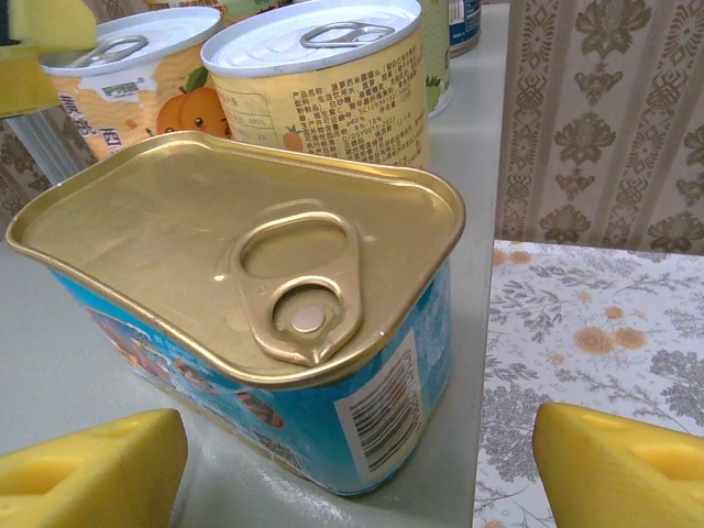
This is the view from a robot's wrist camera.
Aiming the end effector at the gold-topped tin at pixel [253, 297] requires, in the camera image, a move up.
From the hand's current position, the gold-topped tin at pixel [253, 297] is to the left.
